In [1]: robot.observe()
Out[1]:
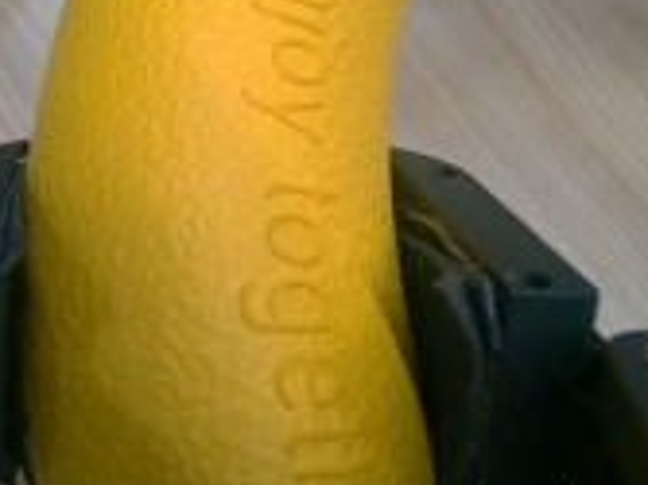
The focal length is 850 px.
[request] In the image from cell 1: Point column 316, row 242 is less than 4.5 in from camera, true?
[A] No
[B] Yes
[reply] B
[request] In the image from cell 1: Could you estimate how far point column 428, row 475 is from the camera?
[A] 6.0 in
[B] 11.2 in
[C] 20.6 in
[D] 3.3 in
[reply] D
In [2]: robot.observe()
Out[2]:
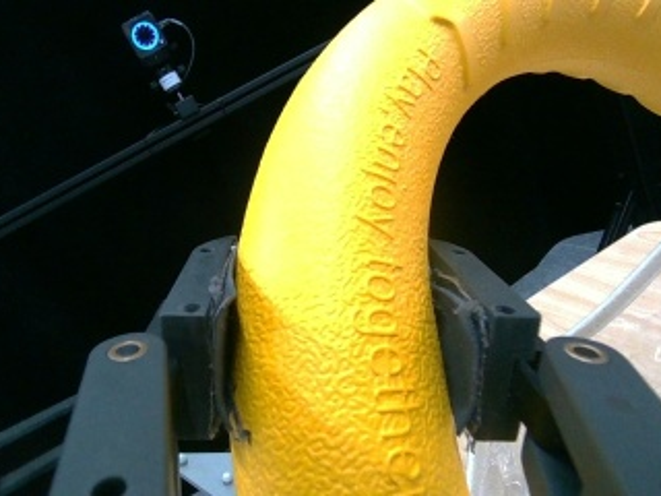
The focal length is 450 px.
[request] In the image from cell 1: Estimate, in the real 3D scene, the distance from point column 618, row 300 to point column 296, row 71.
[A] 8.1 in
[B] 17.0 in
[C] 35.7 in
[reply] A
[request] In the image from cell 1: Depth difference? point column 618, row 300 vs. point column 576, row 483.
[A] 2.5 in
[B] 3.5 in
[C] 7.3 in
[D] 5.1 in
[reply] C
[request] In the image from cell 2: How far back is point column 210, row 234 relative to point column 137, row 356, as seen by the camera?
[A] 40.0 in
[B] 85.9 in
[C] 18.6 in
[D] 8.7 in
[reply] A
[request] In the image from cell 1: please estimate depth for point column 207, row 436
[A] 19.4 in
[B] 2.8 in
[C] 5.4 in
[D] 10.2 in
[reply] B
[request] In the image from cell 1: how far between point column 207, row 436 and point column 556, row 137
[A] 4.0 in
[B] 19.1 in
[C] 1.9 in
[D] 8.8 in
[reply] D
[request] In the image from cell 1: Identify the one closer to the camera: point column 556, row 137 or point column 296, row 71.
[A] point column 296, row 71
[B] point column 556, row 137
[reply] A
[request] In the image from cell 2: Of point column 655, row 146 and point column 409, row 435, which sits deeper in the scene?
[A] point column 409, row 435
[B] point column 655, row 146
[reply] B
